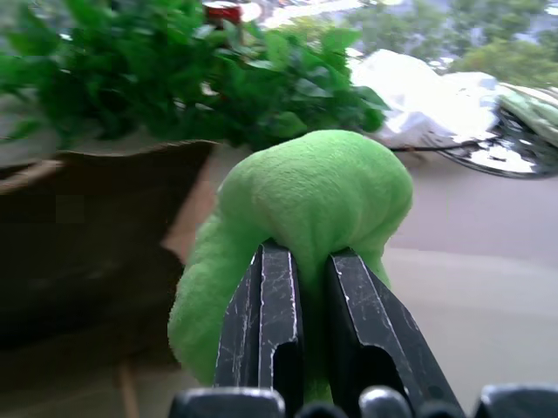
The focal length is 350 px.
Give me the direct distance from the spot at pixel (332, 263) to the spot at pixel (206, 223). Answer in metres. Roughly 0.058m.
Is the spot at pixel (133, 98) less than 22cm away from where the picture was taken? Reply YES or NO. NO
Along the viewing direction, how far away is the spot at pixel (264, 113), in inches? That's 15.6in.
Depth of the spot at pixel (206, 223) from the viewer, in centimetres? That's 12.0cm.
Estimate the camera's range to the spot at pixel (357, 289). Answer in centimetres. I'd say 6.8cm.
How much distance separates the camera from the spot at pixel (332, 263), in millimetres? It's roughly 76mm from the lens.
